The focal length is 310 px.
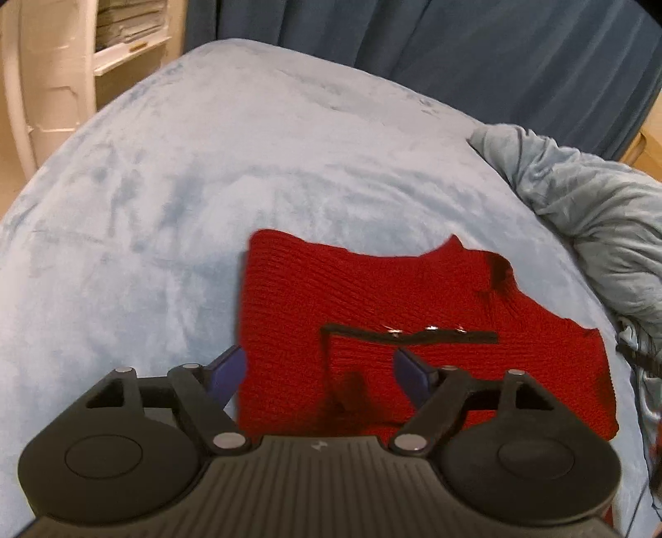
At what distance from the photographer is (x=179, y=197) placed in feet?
0.924

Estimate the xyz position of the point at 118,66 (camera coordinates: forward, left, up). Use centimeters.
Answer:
(54.0, 54.9, 56.6)

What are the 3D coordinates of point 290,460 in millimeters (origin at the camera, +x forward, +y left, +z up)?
(55, 7, -38)

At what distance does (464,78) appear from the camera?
85.4 cm

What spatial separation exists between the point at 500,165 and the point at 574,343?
0.552 m

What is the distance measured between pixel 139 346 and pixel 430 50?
1137 mm

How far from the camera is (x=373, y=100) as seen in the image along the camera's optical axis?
0.692 m

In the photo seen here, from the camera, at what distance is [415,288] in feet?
0.891

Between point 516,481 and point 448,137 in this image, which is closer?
point 516,481

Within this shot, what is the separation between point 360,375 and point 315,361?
0.105 ft

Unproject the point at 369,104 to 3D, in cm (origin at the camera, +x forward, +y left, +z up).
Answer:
(65.9, -11.3, 42.0)

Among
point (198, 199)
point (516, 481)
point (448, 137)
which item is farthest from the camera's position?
point (448, 137)

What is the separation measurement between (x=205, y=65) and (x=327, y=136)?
402mm

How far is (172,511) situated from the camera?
3.7 cm

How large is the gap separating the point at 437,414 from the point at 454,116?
105.0 cm

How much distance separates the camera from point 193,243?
0.832 feet

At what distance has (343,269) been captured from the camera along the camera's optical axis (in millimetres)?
247

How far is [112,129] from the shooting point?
322 mm

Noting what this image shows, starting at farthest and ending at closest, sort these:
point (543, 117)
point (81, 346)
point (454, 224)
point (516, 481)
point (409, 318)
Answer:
point (543, 117) > point (454, 224) > point (409, 318) > point (81, 346) > point (516, 481)

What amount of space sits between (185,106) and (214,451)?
51.2cm

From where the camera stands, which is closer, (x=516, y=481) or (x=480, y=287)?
(x=516, y=481)

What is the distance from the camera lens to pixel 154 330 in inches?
7.72

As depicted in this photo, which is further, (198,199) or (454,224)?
(454,224)
